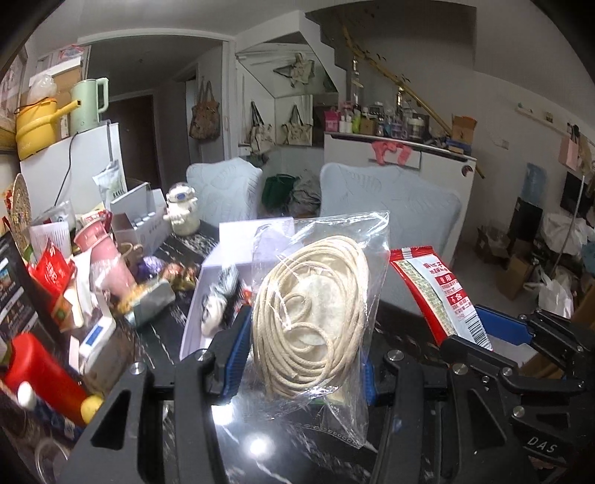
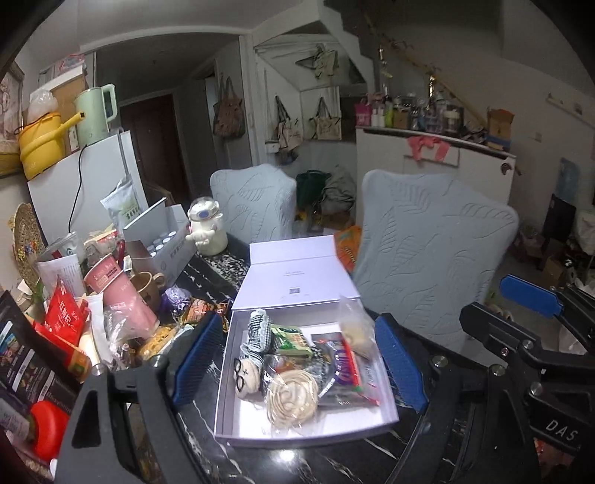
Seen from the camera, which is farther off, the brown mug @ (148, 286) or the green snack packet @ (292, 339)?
the brown mug
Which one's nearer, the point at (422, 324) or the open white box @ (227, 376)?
the open white box @ (227, 376)
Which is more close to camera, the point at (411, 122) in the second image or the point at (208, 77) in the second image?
the point at (411, 122) in the second image
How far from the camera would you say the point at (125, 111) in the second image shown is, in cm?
219.1 cm
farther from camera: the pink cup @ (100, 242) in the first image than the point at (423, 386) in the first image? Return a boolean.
true
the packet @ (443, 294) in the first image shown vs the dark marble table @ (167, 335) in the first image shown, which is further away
the dark marble table
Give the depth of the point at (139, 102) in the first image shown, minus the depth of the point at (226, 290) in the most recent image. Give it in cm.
185.1 cm
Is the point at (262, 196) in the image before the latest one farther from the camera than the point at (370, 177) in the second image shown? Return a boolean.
true
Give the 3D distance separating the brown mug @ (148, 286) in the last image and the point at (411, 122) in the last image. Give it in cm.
169.6 cm
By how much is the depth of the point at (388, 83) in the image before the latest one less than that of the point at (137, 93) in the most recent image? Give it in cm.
66.9 cm
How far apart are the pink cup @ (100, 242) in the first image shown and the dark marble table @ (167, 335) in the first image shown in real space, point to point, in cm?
24.3 cm
